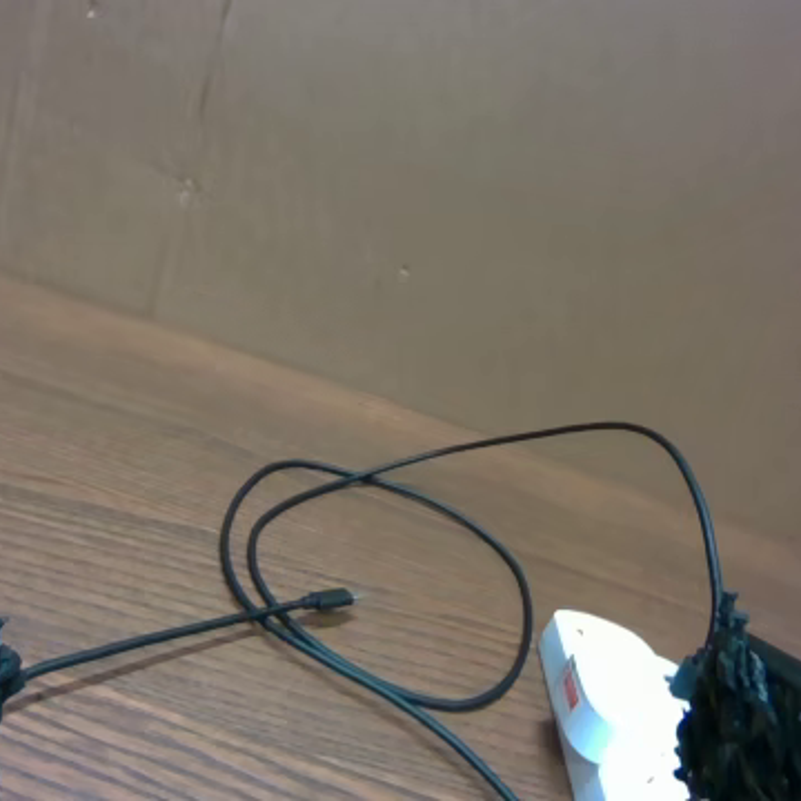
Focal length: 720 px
**Question:** How far across, left or right, is the white adapter at (x=617, y=710) from the jaws?
**Answer:** Right 4.4 inches

**Question:** What advance is still needed to bring the fingertips level with the white adapter at (x=617, y=710)?
**Answer:** 6.1 inches

